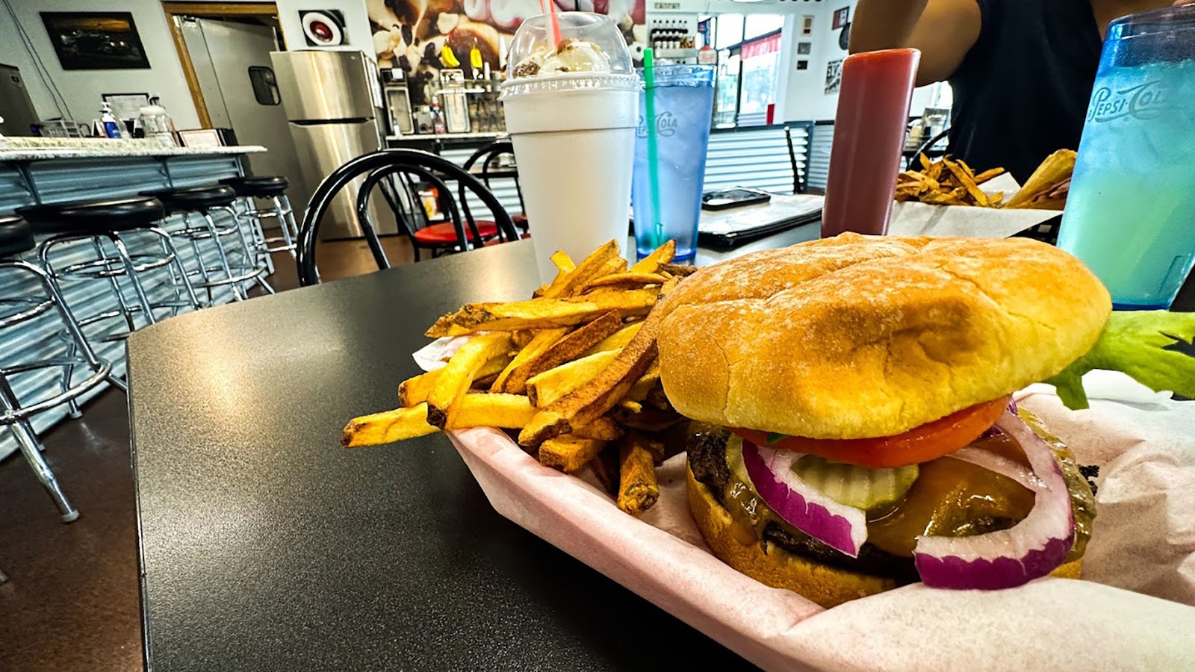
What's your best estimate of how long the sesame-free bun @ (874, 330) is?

around 0.123 m

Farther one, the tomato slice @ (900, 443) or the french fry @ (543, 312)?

the french fry

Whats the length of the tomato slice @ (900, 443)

around 0.075 m

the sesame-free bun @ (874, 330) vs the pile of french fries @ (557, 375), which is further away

the pile of french fries

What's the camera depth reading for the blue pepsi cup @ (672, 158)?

around 0.414 m

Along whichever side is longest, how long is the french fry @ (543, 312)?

around 0.087 m

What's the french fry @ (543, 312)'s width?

around 0.011 m

